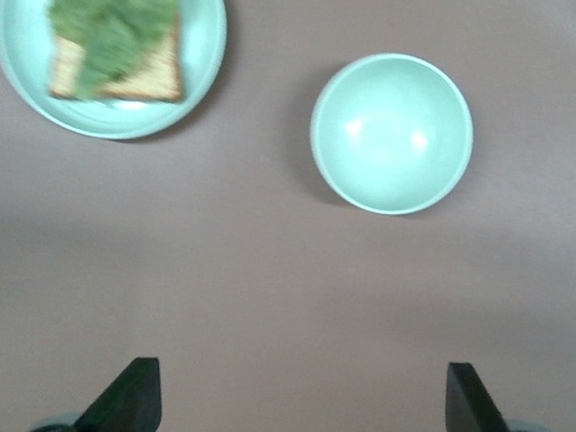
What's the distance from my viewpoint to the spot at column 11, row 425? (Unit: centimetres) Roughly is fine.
50 centimetres
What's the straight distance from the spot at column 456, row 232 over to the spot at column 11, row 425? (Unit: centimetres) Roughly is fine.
47 centimetres
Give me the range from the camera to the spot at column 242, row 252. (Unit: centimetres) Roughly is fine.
47 centimetres
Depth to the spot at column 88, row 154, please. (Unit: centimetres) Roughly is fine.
47 centimetres
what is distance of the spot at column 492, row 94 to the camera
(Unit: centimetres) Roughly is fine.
45 centimetres
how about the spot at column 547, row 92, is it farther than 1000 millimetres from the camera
no
